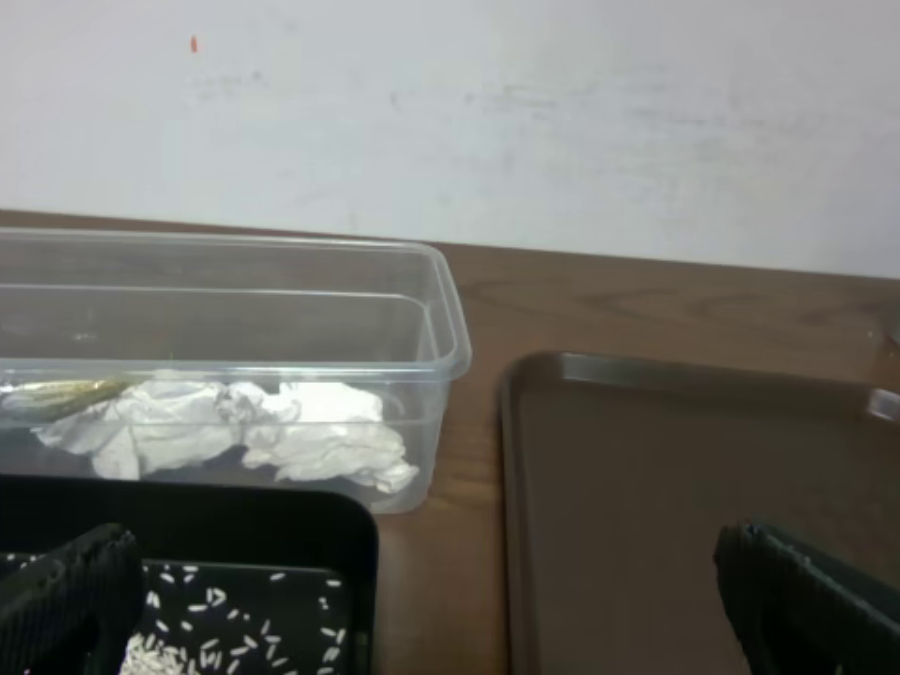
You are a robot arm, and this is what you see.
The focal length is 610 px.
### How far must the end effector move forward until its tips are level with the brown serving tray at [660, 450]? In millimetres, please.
236 millimetres more.

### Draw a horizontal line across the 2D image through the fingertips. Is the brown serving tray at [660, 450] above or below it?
In the 2D image, the brown serving tray at [660, 450] is above the fingertips.

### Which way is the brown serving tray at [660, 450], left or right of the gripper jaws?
For the brown serving tray at [660, 450], it's right.

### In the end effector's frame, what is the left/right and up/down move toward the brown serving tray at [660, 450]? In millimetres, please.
Go 145 millimetres to the right and 155 millimetres down.

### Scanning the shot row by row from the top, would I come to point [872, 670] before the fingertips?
No.

